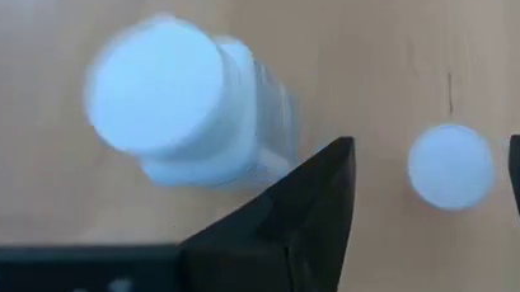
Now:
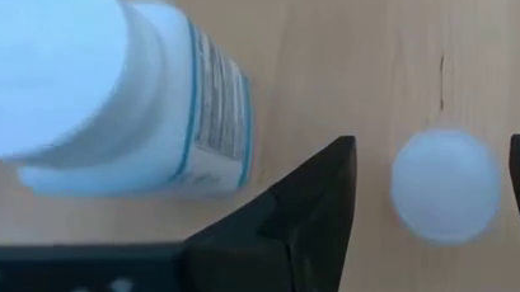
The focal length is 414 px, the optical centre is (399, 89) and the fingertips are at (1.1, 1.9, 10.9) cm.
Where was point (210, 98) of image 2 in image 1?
[269, 112]
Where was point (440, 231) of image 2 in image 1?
[447, 203]
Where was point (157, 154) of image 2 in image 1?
[237, 153]
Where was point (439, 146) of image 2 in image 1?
[446, 138]
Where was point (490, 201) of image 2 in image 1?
[486, 180]
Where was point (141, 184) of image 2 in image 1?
[227, 175]
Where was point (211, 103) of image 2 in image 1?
[269, 116]
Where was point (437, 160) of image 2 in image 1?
[446, 149]
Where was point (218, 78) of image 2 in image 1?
[272, 97]
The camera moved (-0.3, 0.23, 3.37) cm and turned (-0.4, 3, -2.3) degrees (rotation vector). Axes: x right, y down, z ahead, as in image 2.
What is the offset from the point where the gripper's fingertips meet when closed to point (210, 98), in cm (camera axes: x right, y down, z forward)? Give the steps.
Same point in image 1: (269, 112)
Lens distortion: small
With the camera's turn undone = (269, 112) rotated by (0.4, -3, 2.3) degrees = (244, 104)
Parallax in x = 244 − 210 = 34 px
Pixels from centre = 244 − 399 = -155 px
Depth = (focal length × move right − pixels from centre × move ahead) / parallax = (414 × (-0.3) − (-155) × 3.37) / 34 = (-124.2 − (-522.35)) / 34 = 398.15 / 34 = 11.7 cm
Right of the camera = (x − centre x) × depth / focal length = (210 − 399) × 11.7 / 414 = -5.3 cm
Down from the camera = (y − centre y) × depth / focal length = (98 − 89) × 11.7 / 414 = 0.3 cm
From the fingertips = (right, down, depth) − fingertips = (-5.3, 0.3, 11.7) − (1.1, 1.9, 10.9) = (-6.4, -1.6, 0.8) cm
Is that point where the fingertips would close? no
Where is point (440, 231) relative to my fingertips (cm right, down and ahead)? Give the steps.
Same point in image 1: (447, 203)
Lens distortion: small
With the camera's turn undone = (447, 203) rotated by (0.4, -3, 2.3) degrees = (421, 201)
Parallax in y = 201 − 231 = -30 px
Pixels from centre = 201 − 89 = 112 px
Depth = (focal length × move down − pixels from centre × move ahead) / parallax = (414 × 0.23 − 112 × 3.37) / (-30) = (95.22 − 377.44) / (-30) = -282.22 / (-30) = 9.4 cm
Right of the camera = (x − centre x) × depth / focal length = (440 − 399) × 9.4 / 414 = 0.9 cm
Down from the camera = (y − centre y) × depth / focal length = (231 − 89) × 9.4 / 414 = 3.2 cm
From the fingertips = (right, down, depth) − fingertips = (0.9, 3.2, 9.4) − (1.1, 1.9, 10.9) = (-0.2, 1.3, -1.5) cm
Is that point where the fingertips would close? yes
